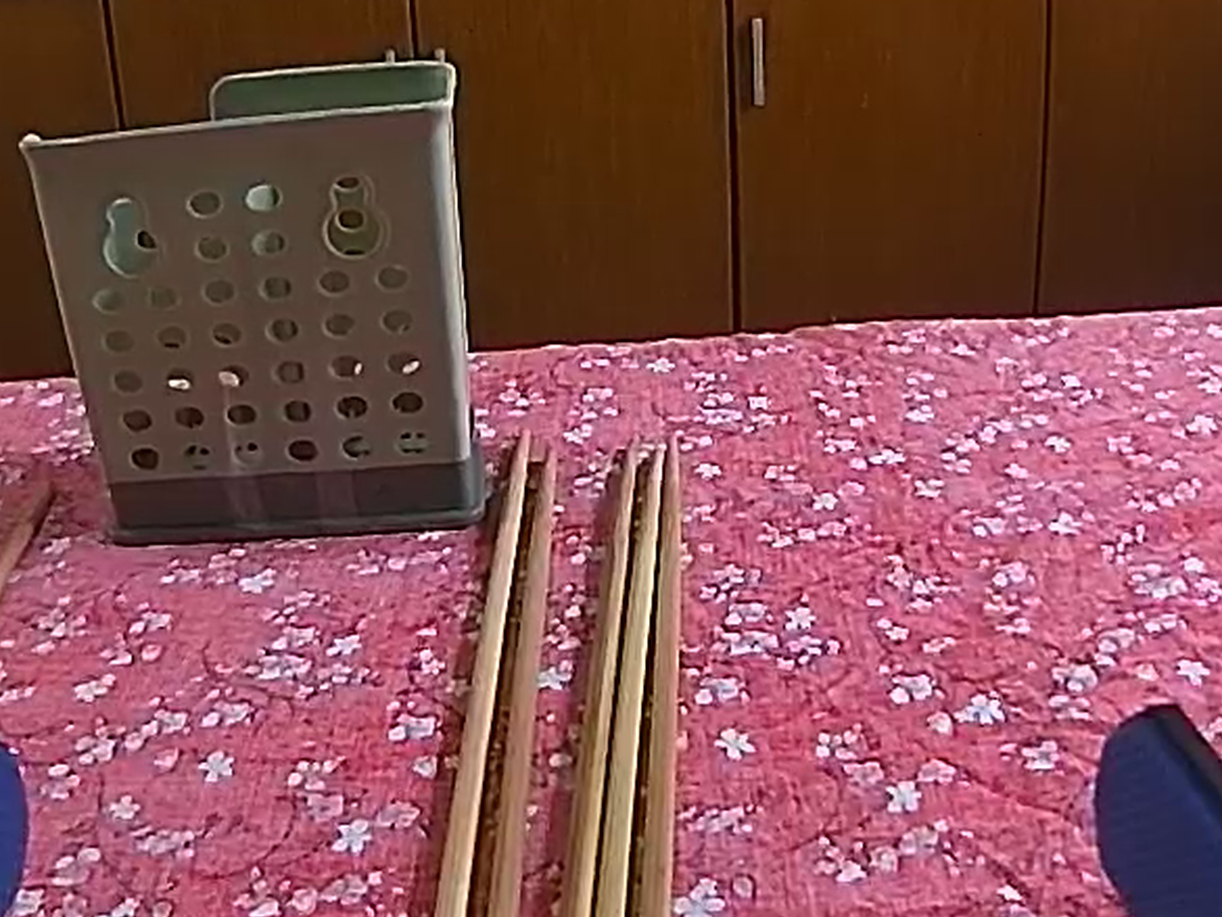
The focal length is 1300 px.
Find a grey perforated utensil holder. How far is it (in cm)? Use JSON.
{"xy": [257, 270], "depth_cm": 38.4}
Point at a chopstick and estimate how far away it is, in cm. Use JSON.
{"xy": [514, 496], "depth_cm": 42.9}
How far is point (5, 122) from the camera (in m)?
1.508
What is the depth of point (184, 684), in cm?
34.6
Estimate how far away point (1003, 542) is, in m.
0.394
